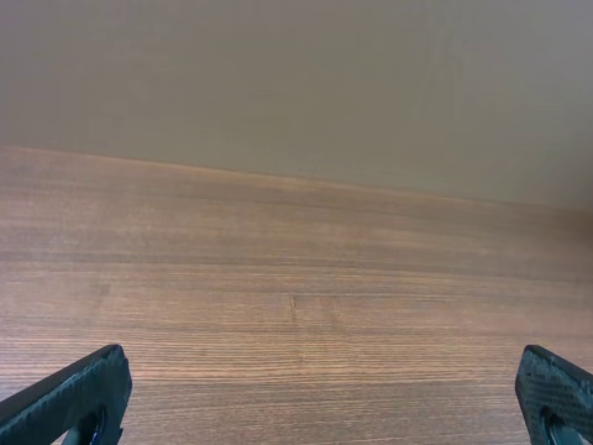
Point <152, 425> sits 257 mm from the camera.
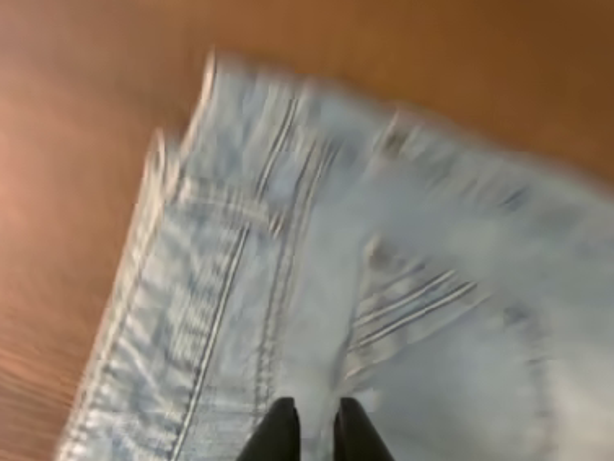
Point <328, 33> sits 279 mm from the camera.
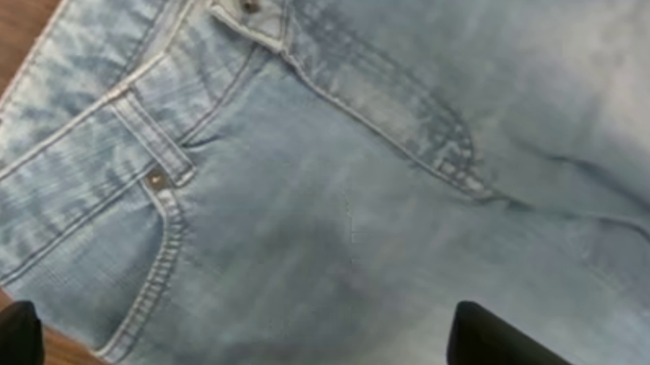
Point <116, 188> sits 238 mm from the camera.
